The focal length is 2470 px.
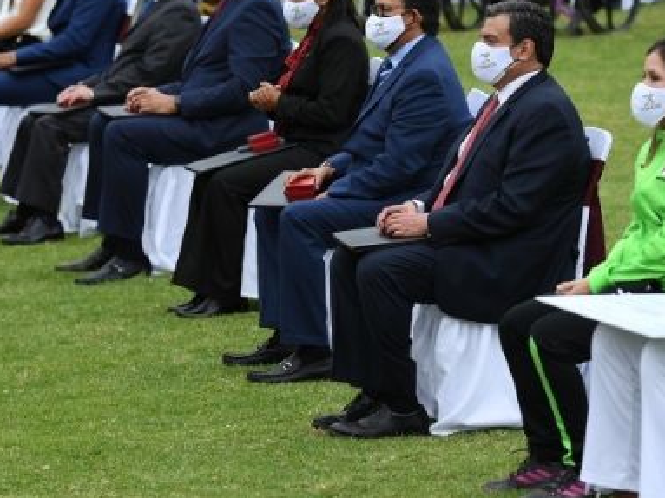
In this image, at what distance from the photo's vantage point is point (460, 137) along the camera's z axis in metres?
8.42

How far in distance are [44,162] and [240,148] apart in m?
1.91

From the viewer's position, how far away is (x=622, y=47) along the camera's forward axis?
17.5m

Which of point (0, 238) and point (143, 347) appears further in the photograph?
point (0, 238)

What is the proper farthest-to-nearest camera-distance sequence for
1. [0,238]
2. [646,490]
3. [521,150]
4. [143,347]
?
1. [0,238]
2. [143,347]
3. [521,150]
4. [646,490]

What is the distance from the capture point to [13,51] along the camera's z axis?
44.5ft

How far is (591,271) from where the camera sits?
24.8ft

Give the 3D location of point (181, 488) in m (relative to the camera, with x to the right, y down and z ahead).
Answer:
(-0.47, 0.75, 7.80)

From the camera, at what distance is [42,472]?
808 cm

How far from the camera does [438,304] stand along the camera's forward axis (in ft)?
27.0

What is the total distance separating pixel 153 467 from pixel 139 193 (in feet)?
11.1

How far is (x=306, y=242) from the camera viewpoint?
357 inches

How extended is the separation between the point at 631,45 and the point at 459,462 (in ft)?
32.9

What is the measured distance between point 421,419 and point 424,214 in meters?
0.71

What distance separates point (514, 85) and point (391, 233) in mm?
682

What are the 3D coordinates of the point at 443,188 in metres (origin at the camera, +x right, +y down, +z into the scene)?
(0.37, -0.20, 8.17)

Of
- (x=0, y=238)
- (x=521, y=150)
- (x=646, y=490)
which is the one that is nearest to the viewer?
(x=646, y=490)

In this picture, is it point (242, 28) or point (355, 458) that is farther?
point (242, 28)

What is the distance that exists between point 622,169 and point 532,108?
5529 millimetres

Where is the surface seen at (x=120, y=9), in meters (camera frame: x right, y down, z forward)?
(-1.10, -1.25, 12.85)

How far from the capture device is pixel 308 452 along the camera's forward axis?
8160 mm

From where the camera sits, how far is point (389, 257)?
8163 mm

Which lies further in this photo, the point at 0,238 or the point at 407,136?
the point at 0,238
